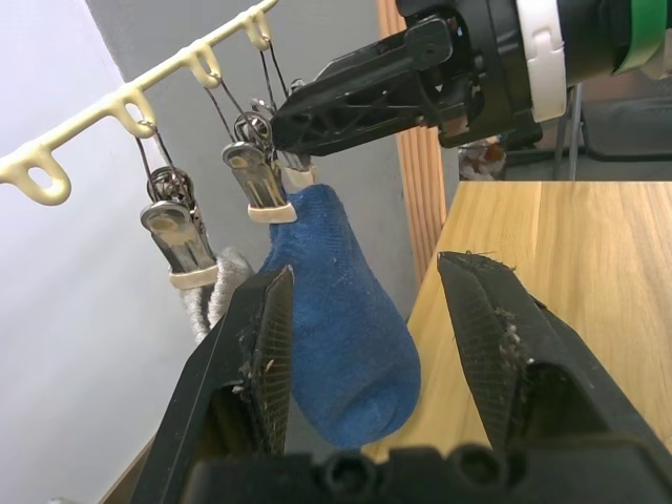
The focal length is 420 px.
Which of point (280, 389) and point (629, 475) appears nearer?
point (629, 475)

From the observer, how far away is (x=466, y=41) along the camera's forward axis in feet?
0.474

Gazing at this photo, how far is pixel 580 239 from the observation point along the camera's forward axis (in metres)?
0.405

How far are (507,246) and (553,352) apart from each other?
14.98 inches

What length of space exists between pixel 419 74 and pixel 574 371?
0.115 meters

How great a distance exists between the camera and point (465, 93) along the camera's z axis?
151 mm

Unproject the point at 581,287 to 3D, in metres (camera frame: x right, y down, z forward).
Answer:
(0.209, 0.034, 0.357)

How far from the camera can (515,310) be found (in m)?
0.073

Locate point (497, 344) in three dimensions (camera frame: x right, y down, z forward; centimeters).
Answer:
(2.7, 1.7, 7.2)

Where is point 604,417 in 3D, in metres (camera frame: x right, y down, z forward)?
(0.040, 0.025, 0.061)

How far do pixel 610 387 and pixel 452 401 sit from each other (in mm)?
253

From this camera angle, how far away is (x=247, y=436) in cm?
6.8

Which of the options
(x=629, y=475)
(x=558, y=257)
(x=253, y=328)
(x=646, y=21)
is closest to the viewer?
(x=629, y=475)

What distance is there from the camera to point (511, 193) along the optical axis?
0.494 meters

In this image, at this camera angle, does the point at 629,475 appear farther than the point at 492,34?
No

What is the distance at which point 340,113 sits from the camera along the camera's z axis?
15.5 centimetres

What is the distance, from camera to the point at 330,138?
16.0cm

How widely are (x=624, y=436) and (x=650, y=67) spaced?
14.6 centimetres

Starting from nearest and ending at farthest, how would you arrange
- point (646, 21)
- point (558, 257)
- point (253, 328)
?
point (253, 328) → point (646, 21) → point (558, 257)

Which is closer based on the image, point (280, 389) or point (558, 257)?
point (280, 389)

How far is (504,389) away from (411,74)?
113 millimetres

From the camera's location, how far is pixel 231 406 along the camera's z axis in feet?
0.214
